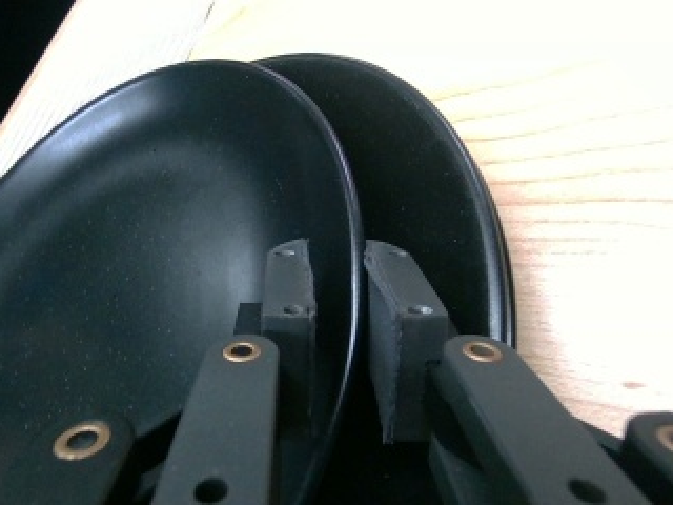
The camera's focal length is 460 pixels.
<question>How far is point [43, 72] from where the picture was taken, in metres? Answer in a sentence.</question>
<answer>The range from the camera to point [43, 72] is 0.485 m.</answer>
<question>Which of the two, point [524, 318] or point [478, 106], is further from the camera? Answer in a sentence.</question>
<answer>Of point [524, 318] and point [478, 106], the camera is farther from point [478, 106].</answer>
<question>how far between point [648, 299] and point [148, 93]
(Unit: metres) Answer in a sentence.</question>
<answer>Point [648, 299] and point [148, 93] sit about 0.186 m from each other.</answer>
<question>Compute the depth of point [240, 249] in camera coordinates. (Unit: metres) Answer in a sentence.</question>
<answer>Looking through the camera, point [240, 249] is about 0.154 m away.</answer>
